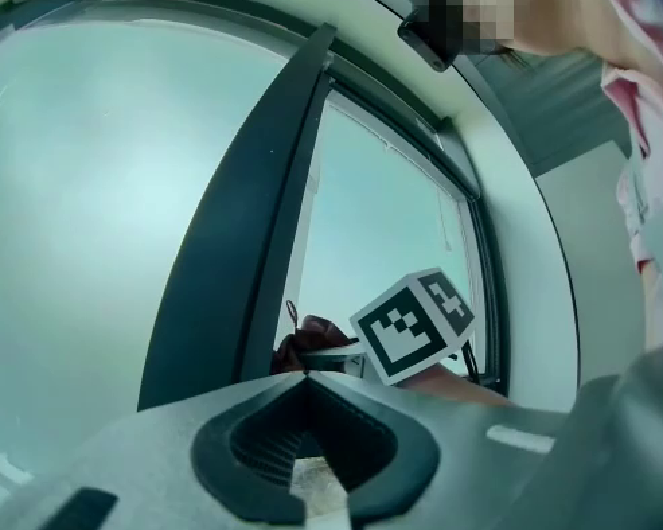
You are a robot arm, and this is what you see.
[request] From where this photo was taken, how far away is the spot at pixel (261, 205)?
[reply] 8.7 in
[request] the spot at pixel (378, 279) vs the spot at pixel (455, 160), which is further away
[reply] The spot at pixel (455, 160)
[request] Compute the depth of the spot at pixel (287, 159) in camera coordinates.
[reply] 10.4 in
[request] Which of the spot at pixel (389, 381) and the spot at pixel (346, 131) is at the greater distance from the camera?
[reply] The spot at pixel (346, 131)
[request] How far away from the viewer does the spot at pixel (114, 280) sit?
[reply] 7.0 in
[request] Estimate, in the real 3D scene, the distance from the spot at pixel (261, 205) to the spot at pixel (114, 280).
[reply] 8.9 in
